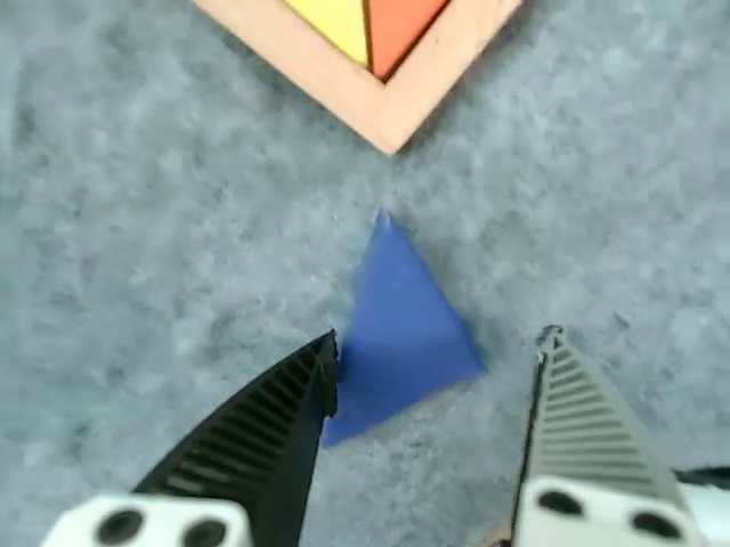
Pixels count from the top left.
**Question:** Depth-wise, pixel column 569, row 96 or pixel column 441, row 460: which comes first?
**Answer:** I'd say pixel column 569, row 96.

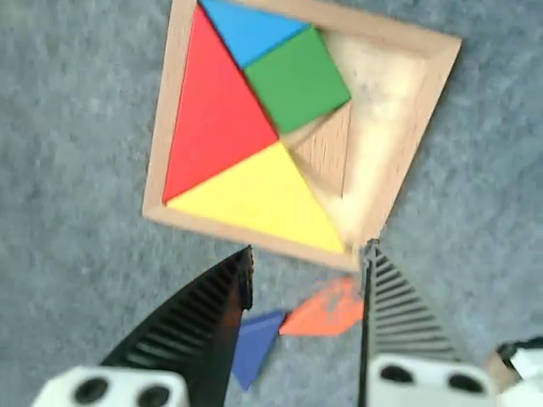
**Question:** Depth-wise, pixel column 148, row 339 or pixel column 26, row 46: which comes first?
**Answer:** I'd say pixel column 148, row 339.

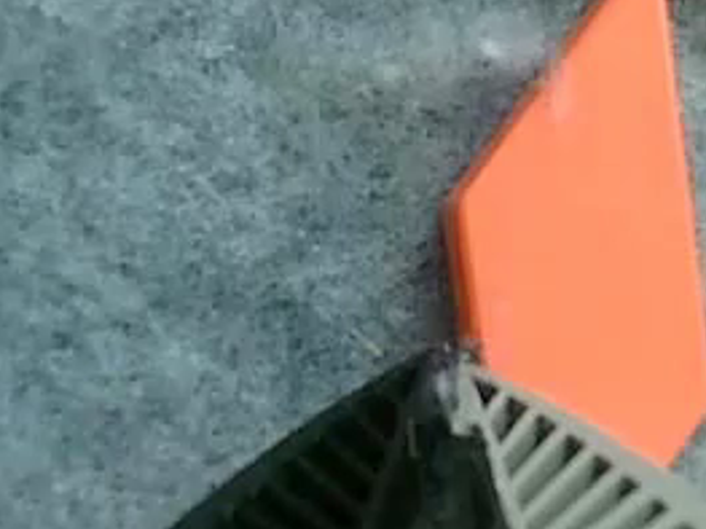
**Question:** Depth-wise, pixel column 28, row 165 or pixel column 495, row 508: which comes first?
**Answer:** I'd say pixel column 495, row 508.

